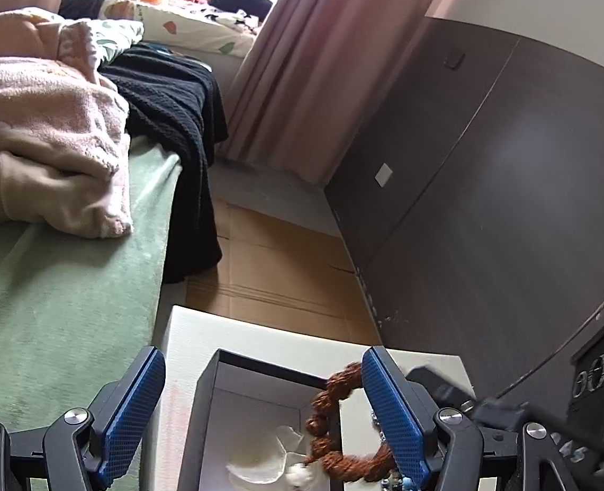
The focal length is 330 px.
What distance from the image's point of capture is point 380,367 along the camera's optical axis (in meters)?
0.10

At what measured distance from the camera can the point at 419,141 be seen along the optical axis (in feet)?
3.93

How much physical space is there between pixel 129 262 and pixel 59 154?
144 mm

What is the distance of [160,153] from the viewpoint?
496 mm

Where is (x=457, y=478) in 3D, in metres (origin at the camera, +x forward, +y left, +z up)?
(0.052, -0.036, -0.049)

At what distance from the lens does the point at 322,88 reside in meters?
1.41

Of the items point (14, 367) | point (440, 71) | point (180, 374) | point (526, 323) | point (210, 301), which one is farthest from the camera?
point (440, 71)

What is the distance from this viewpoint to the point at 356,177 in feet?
5.09

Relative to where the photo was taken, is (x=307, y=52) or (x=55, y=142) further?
(x=307, y=52)

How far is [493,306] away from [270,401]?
75.6 cm

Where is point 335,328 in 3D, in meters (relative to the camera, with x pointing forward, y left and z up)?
(1.047, -0.115, -0.270)

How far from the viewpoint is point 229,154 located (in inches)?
58.92

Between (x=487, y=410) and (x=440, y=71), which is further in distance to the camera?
(x=440, y=71)

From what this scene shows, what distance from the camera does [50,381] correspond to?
17.4cm

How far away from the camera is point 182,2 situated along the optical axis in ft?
4.82

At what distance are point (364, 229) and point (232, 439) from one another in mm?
1266

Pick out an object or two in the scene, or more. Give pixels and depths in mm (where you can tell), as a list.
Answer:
- dark wardrobe [497,160]: 847 mm
- bracelet [322,418]
- dark open box [206,430]: 171 mm
- white table [180,346]: 262 mm
- black cloth [174,107]: 560 mm

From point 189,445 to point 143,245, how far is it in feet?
0.77
